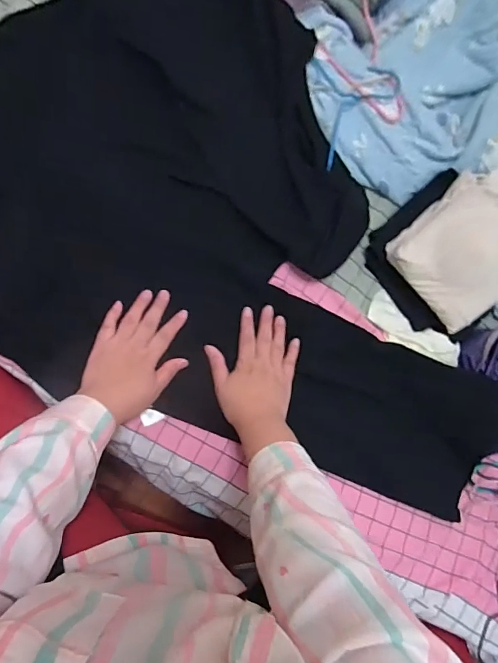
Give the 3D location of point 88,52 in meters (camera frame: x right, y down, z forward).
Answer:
(-0.215, -0.345, 0.608)

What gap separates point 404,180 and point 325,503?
1.721 ft

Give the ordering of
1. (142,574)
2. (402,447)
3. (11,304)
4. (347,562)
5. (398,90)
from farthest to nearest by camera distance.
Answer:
(398,90) > (402,447) > (11,304) > (142,574) > (347,562)

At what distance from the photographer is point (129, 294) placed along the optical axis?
0.563 metres

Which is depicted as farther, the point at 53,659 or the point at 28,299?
the point at 28,299

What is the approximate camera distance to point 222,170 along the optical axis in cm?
63.3

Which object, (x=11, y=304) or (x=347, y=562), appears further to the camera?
(x=11, y=304)

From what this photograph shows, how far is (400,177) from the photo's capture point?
728 millimetres

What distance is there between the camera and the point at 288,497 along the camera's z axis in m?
0.395

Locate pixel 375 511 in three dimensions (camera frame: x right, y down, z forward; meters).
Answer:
(0.181, 0.269, 0.606)

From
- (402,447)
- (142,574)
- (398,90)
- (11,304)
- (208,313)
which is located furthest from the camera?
(398,90)

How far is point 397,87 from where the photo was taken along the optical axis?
0.730 m

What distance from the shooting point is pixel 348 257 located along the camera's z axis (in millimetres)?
698

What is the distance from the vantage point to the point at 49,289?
1.729ft

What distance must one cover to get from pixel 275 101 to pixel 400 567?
671 mm

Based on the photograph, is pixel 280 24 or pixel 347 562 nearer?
pixel 347 562

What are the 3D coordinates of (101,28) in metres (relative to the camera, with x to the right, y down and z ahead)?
(-0.202, -0.380, 0.628)

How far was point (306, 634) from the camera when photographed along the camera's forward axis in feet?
0.933

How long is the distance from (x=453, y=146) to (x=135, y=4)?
0.486m

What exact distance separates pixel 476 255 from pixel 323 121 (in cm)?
28.3

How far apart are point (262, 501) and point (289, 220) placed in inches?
15.57

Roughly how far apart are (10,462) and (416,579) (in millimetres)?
582

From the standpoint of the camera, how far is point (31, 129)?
0.552m
